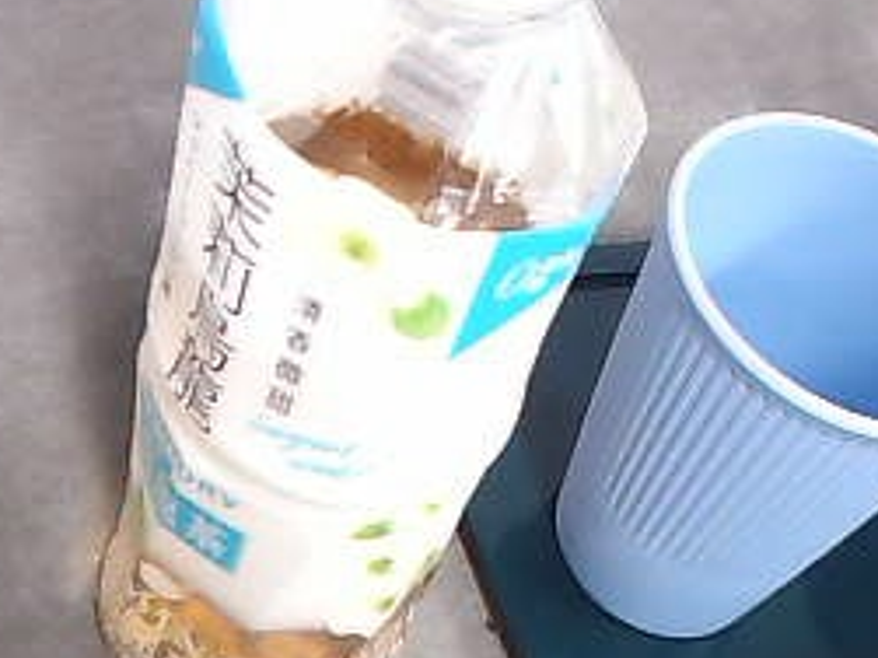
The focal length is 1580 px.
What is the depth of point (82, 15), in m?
0.42
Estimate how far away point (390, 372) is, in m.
0.23
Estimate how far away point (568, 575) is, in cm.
38.3
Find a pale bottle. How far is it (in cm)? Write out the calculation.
Pixel: (348, 278)
Endpoints: (176, 143), (555, 316)
Span in the image = √((555 - 176)² + (316 - 143)²) = 417 px
Physical span ≈ 5.8 cm
Depth = focal length · physical span / span in the image = 1580 · 5.8 / 417 = 22.0 cm
